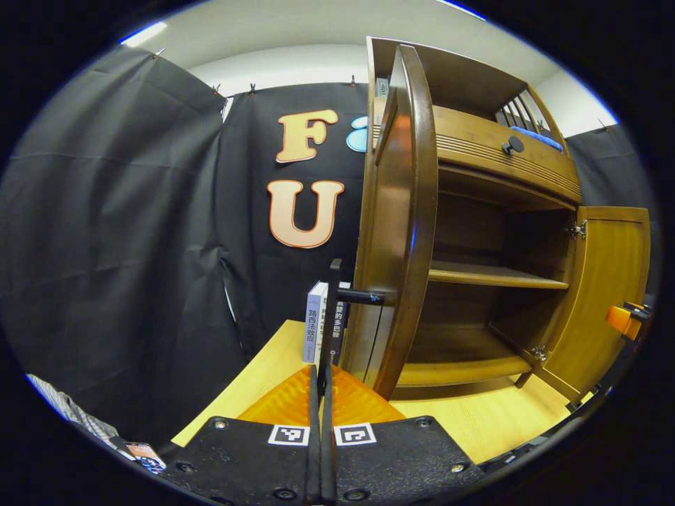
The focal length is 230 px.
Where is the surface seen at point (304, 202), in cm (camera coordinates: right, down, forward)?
(-6.3, -11.3, 42.3)

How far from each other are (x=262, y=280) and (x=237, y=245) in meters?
0.10

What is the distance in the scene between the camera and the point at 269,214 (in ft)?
1.44

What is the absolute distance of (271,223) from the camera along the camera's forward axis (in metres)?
0.44

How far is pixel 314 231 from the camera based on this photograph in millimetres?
431

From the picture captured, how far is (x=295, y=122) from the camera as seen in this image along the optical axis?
1.299 ft

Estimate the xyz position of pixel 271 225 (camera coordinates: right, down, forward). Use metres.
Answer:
(-0.132, -0.063, 0.437)

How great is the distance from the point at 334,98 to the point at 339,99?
0.01 metres

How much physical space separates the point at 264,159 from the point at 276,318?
393 millimetres

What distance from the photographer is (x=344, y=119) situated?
382 mm

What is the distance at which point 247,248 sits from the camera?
45.3 cm

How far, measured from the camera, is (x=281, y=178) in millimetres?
423

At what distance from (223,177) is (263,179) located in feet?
0.34

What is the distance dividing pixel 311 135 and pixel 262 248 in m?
0.29

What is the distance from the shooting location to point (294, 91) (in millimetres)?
382

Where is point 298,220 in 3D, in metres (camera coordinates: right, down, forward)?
(-0.076, -0.073, 0.431)

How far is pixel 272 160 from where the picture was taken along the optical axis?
1.375 ft

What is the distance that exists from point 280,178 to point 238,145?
0.15 m
